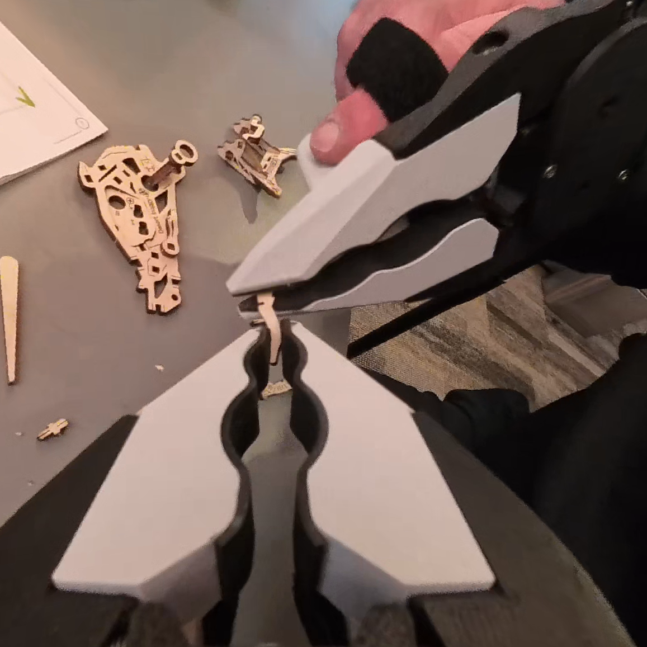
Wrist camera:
Does the point at [481, 347] appear deeper in the image than the point at [115, 404]? True or false?
true
Work out how far the point at [474, 490] is from the camera's viewpoint. No need to be exact.
~0.08 m
The point at [298, 419] is how far from the point at [115, 404]? No need to be exact.
~0.11 m
Which is further into the scene, the point at [370, 173] or the point at [367, 442]?
the point at [370, 173]
how far apart the point at [481, 347] and the point at [474, 490]
No need to be exact.
~1.87 m
In this picture, how far from the camera is the point at [298, 419]? No need to be exact.
~0.10 m
